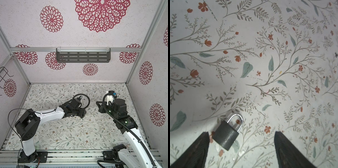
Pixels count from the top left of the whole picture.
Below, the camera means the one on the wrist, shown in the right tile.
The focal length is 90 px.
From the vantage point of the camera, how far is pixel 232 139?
0.465 feet

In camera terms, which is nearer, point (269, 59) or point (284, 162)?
point (284, 162)

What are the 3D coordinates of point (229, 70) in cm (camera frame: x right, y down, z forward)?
(-4.4, -2.2, 16.2)

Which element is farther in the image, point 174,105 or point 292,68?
point 292,68

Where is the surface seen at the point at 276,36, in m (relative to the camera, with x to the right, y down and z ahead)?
(0.051, -0.103, 0.226)

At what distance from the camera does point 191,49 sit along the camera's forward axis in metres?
0.135

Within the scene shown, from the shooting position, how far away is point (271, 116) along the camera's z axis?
194mm

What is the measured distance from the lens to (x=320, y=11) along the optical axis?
33.0 centimetres

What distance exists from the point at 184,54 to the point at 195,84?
0.045 metres

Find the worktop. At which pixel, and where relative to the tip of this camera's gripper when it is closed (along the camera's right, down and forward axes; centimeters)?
[275, 58], offset (5.9, -10.4, 12.3)

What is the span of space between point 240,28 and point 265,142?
21.0 cm

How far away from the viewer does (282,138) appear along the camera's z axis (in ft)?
0.276

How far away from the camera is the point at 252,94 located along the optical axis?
0.586ft

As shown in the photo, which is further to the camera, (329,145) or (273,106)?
(329,145)

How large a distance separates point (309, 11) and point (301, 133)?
320 millimetres

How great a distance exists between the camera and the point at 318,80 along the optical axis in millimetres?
282

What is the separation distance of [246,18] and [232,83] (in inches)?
5.18

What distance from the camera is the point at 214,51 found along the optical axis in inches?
5.99
